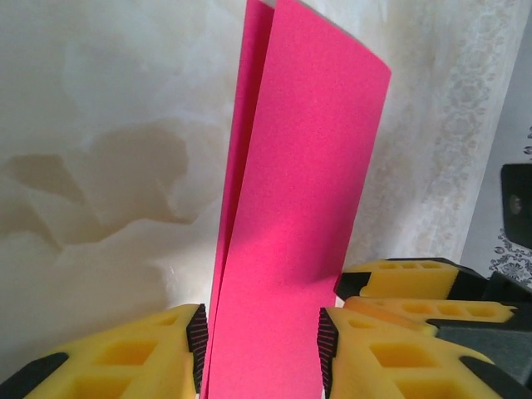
Prompt: Quick check: fingertips to the paper seen at (324,85), along the approach axis, how far? Report lengths in inches.
Response: 2.7

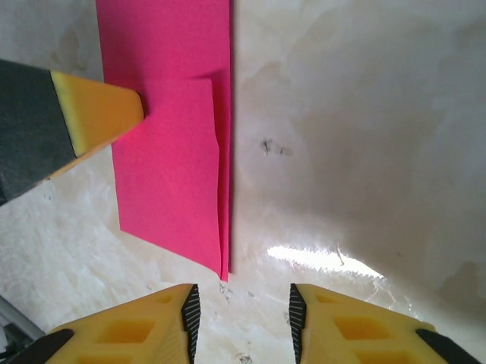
Prompt: Quick check: fingertips to the paper seen at (162,45), along the approach axis, how far? Report lengths in inches.
Response: 3.3

